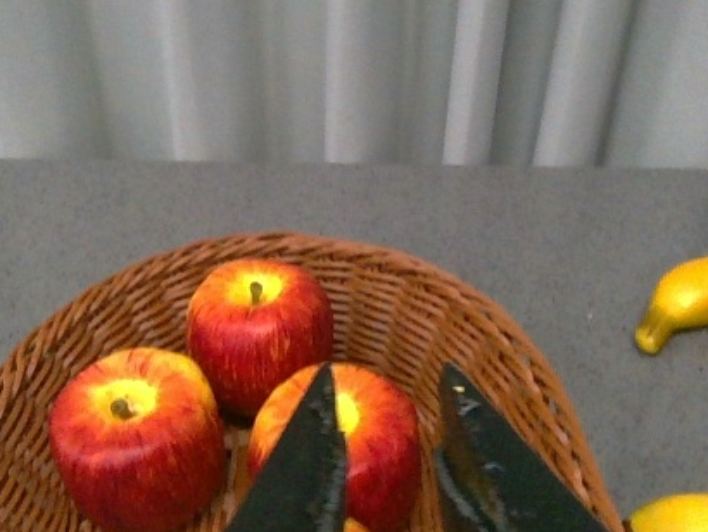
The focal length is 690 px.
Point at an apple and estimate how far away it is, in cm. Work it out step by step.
Location: (133, 425)
Endpoints: (98, 360), (181, 525)
Size in pixels = sqrt((181 - 98)^2 + (525 - 360)^2) = 185 px
Actual size: about 7.5 cm
Distance from the camera = focal length * actual size / size in pixels = 690 * 7.5 / 185 = 28.0 cm
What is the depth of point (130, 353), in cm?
29.1
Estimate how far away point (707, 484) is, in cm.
32.3
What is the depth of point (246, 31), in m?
0.581
